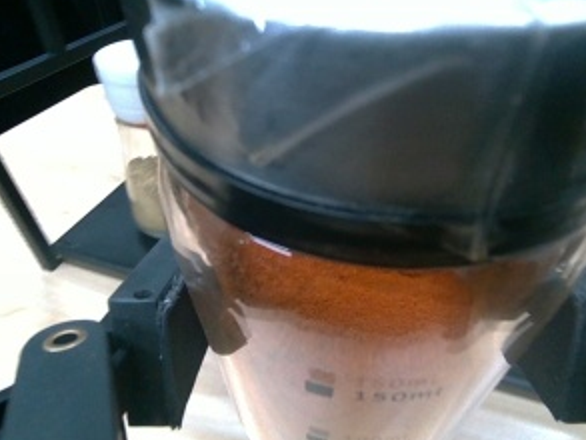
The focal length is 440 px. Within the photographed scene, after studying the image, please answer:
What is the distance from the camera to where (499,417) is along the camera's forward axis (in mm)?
229

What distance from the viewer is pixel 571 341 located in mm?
72

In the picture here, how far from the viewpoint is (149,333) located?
2.77 inches

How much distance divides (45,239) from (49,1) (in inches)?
6.18

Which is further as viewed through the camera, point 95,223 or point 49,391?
point 95,223

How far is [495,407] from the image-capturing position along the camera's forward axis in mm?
233

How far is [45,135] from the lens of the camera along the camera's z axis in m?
0.476

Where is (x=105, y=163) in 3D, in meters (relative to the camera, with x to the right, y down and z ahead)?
(-0.184, -0.056, 0.431)

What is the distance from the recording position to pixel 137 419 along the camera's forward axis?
74 millimetres

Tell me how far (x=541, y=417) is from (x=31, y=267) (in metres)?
0.346

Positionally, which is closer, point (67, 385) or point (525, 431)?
point (67, 385)

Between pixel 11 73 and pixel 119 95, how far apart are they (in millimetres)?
64

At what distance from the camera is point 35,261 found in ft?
1.083

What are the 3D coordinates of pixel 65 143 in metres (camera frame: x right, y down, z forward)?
(-0.239, -0.081, 0.463)

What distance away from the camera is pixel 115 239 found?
1.071ft

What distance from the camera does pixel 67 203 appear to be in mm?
384

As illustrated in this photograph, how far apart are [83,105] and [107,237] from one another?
0.280 metres

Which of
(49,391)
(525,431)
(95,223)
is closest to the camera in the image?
(49,391)

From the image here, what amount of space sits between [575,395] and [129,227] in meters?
0.316

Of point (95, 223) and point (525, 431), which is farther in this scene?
point (95, 223)

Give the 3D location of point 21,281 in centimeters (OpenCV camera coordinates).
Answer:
(-19.2, 4.3, 31.4)

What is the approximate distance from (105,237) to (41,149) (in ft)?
0.636

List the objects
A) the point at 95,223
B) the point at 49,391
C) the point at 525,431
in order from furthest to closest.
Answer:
the point at 95,223, the point at 525,431, the point at 49,391
